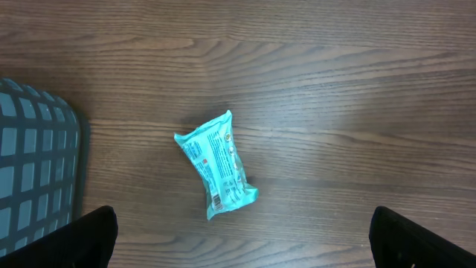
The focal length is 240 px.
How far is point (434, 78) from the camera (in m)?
0.340
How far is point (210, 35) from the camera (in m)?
0.345
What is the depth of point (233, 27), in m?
0.345
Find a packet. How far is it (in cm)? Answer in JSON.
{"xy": [216, 164], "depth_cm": 31.4}
